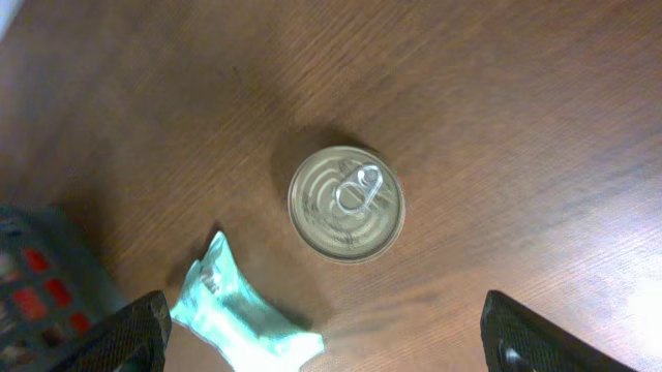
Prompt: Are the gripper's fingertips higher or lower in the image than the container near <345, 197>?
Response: The gripper's fingertips are lower in the image.

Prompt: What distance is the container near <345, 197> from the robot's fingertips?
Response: 12.4 cm, roughly.

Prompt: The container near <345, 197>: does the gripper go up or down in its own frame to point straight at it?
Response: It's down in the gripper's frame.

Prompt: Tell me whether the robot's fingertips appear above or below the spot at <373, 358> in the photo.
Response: The robot's fingertips appear above the spot at <373, 358> in the photo.

